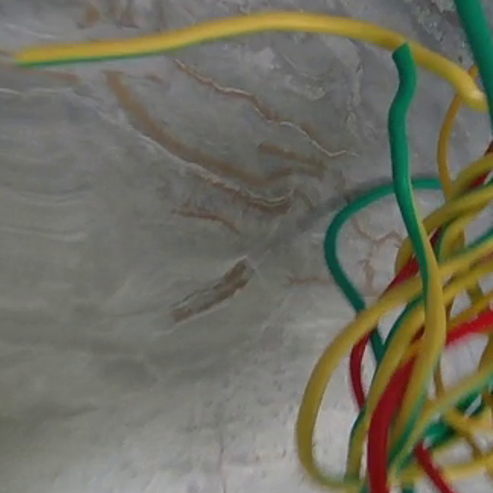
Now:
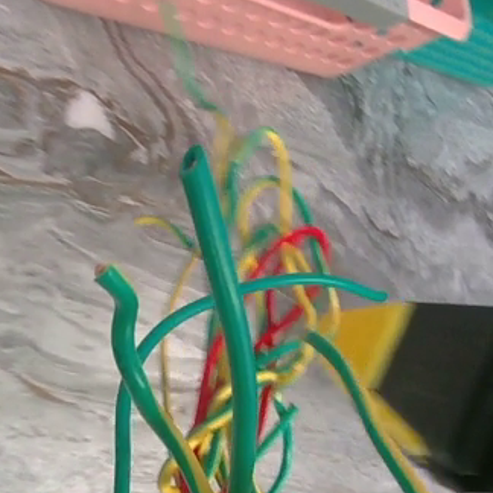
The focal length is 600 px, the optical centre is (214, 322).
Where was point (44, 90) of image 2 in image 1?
out of view
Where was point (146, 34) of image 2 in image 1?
out of view
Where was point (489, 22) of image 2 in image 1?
out of view
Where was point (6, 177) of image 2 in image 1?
out of view
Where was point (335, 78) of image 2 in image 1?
out of view
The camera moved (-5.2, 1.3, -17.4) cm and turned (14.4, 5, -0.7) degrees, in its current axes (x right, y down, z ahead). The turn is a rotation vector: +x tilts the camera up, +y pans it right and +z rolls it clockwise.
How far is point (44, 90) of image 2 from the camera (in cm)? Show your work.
Same point in image 1: out of view, so can't triangulate
Depth by eye ≈ 22.9 cm
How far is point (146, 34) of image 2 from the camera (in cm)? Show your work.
Same point in image 1: out of view, so can't triangulate
Depth by eye ≈ 26.6 cm
